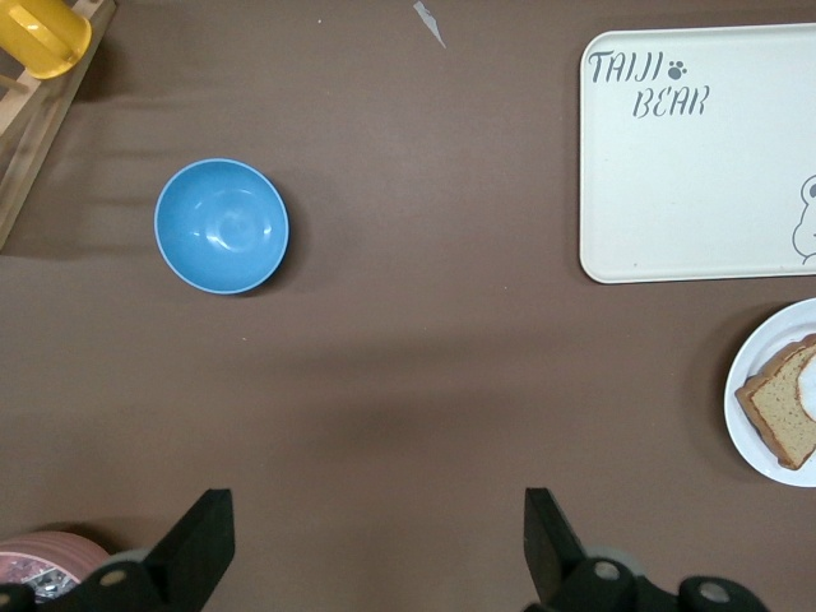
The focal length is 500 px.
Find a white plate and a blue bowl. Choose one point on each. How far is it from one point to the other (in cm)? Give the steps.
White plate: at (698, 117), depth ≈ 53.4 cm
Blue bowl: at (222, 222), depth ≈ 53.1 cm
Gap across the image ≈ 52.9 cm
Depth gap = 53.4 - 53.1 = 0.3 cm
Total distance = √(gap across the image² + depth gap²) = √(52.9² + 0.3²) = 52.9 cm
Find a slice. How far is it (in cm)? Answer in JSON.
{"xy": [769, 398], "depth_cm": 54.1}
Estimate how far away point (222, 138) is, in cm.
53.0
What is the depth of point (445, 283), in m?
0.554
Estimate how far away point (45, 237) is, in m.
0.541
